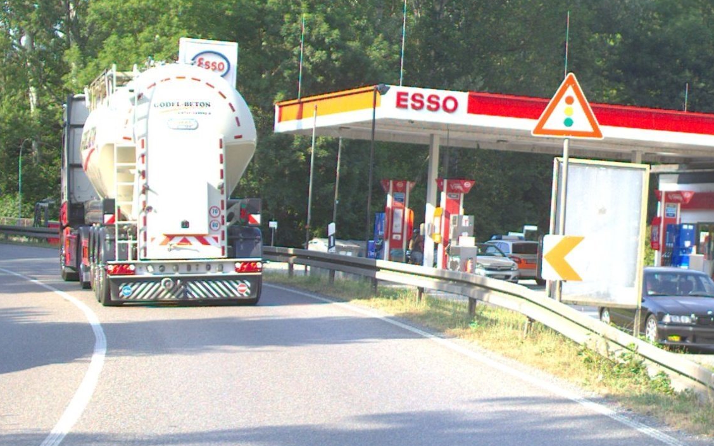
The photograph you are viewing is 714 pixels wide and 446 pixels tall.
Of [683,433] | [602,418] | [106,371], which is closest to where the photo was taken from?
[683,433]

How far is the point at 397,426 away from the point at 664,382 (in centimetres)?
381

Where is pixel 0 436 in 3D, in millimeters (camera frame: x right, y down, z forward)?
(-2456, 1463, 15063)

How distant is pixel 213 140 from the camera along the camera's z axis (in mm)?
33584

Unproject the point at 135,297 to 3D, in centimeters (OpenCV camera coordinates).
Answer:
(-338, 113, 3332)

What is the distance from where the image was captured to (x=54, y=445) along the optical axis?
14.4 metres

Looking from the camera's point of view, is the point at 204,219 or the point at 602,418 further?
the point at 204,219

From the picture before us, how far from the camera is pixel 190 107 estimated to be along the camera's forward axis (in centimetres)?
3364

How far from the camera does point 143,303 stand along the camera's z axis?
33.6 metres

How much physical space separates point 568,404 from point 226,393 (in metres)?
3.14

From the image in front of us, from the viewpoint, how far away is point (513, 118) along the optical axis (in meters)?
62.2

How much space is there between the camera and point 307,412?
54.5 feet

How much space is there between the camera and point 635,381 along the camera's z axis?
61.3 ft

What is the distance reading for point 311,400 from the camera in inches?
700

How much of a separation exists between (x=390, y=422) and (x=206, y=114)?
1819 cm

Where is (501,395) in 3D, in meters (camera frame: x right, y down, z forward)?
(1.21, 1.44, 18.18)

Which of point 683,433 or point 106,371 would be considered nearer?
point 683,433

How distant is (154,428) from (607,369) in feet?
19.6

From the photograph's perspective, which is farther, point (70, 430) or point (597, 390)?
point (597, 390)

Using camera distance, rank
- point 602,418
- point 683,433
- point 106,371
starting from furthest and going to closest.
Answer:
point 106,371, point 602,418, point 683,433

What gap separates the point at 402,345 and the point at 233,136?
32.2ft

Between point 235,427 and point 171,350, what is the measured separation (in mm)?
8561

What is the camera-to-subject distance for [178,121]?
33563mm
